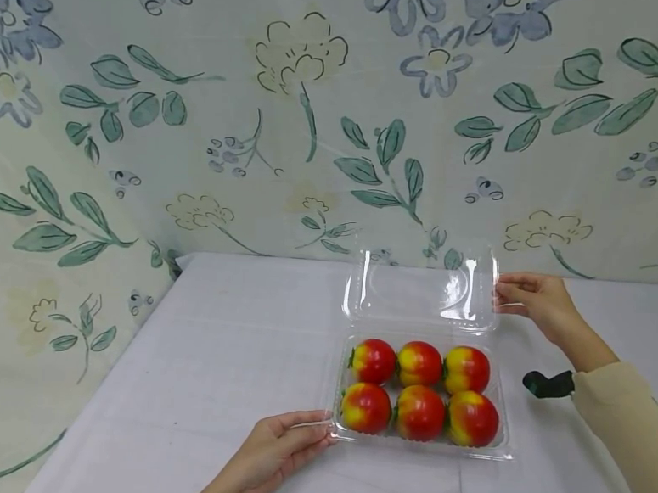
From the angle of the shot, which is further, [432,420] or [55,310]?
[55,310]

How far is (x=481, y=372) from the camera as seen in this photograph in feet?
1.685

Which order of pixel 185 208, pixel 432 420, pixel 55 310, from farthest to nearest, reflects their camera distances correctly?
pixel 185 208
pixel 55 310
pixel 432 420

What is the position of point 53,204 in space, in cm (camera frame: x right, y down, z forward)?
(-35.9, -6.1, 52.0)

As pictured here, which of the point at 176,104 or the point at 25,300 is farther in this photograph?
the point at 176,104

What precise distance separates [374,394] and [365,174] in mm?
343

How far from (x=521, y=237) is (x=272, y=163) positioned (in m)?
0.421

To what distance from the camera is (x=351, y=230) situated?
27.07 inches

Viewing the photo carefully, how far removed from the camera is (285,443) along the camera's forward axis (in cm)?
44.1

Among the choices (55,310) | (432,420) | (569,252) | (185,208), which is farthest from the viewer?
(185,208)

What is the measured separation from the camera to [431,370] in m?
0.518

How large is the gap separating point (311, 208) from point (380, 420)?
374 mm

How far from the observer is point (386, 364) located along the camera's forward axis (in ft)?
1.750

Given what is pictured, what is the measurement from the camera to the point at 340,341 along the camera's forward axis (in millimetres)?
649

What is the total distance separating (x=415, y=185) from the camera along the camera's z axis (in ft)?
2.016

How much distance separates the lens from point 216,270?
76.8cm

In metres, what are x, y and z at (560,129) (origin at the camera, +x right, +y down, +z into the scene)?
(0.297, -0.168, 0.514)

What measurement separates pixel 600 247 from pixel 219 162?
2.040 ft

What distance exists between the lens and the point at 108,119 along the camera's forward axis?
0.601 meters

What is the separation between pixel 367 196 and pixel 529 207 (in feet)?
0.810

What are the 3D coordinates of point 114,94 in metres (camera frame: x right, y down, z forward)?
(-0.305, -0.240, 0.571)

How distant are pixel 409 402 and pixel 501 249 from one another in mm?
344

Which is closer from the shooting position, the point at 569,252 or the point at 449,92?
the point at 449,92
